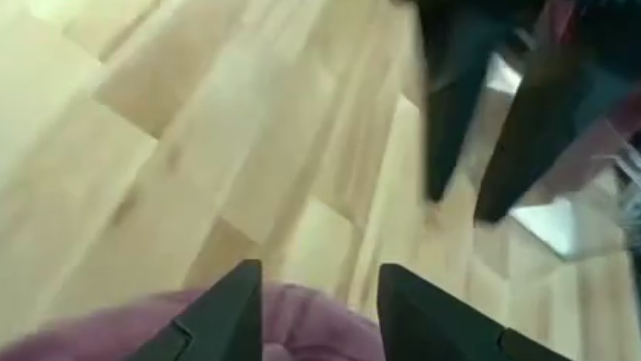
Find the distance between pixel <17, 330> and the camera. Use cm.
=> 18 cm
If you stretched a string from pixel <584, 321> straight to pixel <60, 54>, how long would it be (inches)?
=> 17 in
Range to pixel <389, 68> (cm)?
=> 43 cm
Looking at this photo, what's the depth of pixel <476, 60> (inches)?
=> 6 in
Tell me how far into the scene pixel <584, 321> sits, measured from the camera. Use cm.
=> 43 cm
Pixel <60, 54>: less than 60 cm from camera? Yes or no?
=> yes
